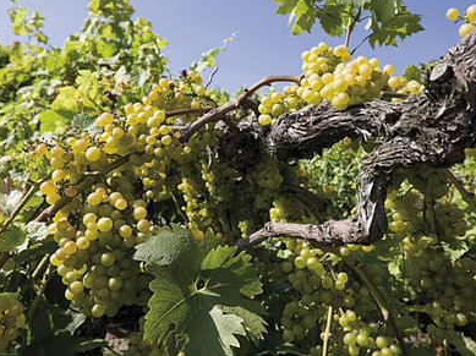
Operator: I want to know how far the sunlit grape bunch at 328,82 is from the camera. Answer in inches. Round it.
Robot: The camera is 17 in from the sunlit grape bunch at 328,82.
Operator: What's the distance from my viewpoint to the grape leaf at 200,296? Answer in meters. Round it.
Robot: Approximately 0.42 m.
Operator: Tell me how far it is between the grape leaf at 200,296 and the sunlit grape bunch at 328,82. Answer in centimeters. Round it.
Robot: The distance is about 26 cm.
